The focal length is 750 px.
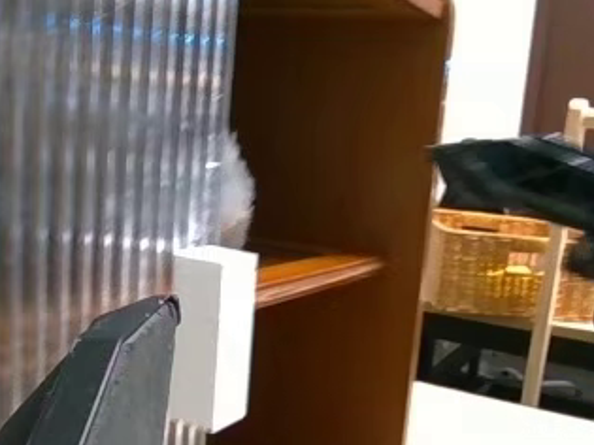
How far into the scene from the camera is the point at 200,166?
0.290 metres

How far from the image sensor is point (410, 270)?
0.466 meters

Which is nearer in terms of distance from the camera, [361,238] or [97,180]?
[97,180]

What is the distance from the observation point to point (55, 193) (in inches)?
9.06

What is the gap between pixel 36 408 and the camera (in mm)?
80

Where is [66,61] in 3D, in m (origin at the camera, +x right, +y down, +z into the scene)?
(-0.070, -0.049, 0.232)

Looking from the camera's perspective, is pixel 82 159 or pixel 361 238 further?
pixel 361 238

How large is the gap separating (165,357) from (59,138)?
0.143 m

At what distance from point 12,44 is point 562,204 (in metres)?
0.228

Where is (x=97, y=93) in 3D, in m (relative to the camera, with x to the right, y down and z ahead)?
(-0.064, -0.041, 0.244)

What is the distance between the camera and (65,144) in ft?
0.763

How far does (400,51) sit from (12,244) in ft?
1.020

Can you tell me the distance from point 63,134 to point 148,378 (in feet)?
0.507

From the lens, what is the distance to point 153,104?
268 mm

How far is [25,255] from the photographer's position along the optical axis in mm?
223

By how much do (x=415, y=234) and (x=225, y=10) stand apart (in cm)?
21.7

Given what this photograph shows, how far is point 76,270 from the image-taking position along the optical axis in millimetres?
241

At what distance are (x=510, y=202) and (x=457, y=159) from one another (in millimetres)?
31

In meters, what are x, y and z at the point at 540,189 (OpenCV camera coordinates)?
(0.108, -0.015, 0.322)

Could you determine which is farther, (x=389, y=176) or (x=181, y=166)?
(x=389, y=176)

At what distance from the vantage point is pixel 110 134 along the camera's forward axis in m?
0.251
